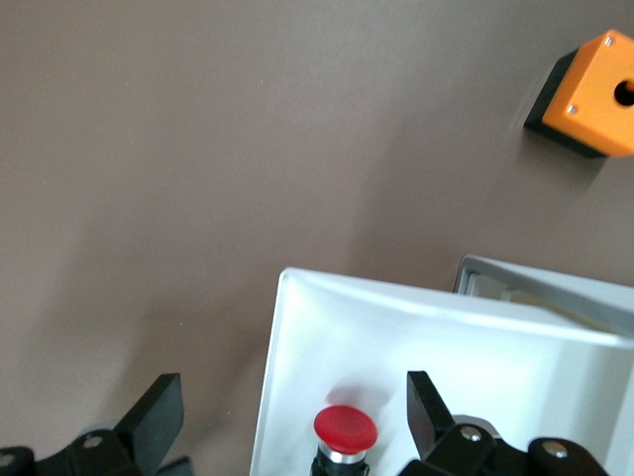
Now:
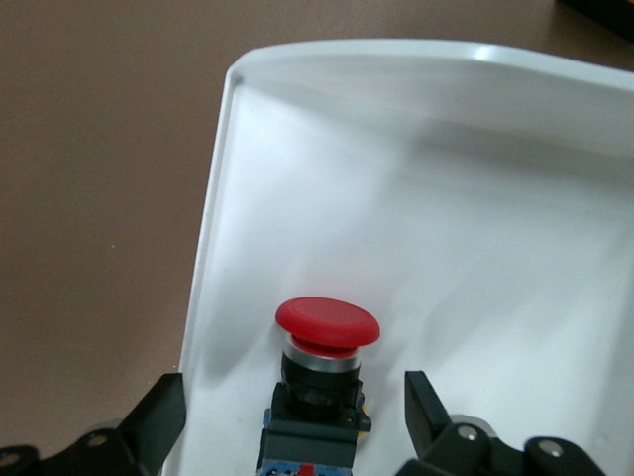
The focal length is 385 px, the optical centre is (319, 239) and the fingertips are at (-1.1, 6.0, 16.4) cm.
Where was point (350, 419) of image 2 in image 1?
out of view
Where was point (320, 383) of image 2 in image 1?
[341, 469]
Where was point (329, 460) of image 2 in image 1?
out of view
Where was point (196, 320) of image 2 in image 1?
[265, 426]
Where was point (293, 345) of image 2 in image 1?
[325, 444]
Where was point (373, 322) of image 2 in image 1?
[373, 429]
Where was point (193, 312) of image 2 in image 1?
[261, 416]
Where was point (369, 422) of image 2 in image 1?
out of view
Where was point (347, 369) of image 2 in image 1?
[357, 460]
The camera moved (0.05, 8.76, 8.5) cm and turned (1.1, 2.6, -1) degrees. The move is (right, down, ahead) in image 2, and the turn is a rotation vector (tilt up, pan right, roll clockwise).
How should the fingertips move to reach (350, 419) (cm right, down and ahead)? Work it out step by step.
Match in image 1: out of view, so can't triangulate
Depth ≈ 14.8 cm
Right of the camera = (x - centre x) * depth / focal length = (350 - 319) * 14.8 / 385 = 1.2 cm
Down from the camera = (y - centre y) * depth / focal length = (419 - 239) * 14.8 / 385 = 6.9 cm
From the fingertips = (right, down, depth) - fingertips = (1.2, 6.9, 14.8) - (-1.1, 6.0, 16.4) = (2.3, 0.9, -1.6) cm
Between the fingers? maybe
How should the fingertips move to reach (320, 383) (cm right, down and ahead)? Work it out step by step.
Match in image 1: (341, 469)
Lens distortion: small
With the camera's turn undone = (341, 469) rotated by (-1.1, -2.6, 1) degrees = (320, 479)
Parallax in y = 479 - 383 = 96 px
Pixels from centre = 479 - 239 = 240 px
Depth = (focal length * move down - pixels from centre * move ahead) / parallax = (385 * 8.76 - 240 * 8.5) / 96 = (3372.6 - 2040) / 96 = 1332.6 / 96 = 13.9 cm
Right of the camera = (x - centre x) * depth / focal length = (320 - 319) * 13.9 / 385 = 0.0 cm
Down from the camera = (y - centre y) * depth / focal length = (383 - 239) * 13.9 / 385 = 5.2 cm
From the fingertips = (right, down, depth) - fingertips = (0.0, 5.2, 13.9) - (-1.1, 6.0, 16.4) = (1.1, -0.8, -2.5) cm
Between the fingers? maybe
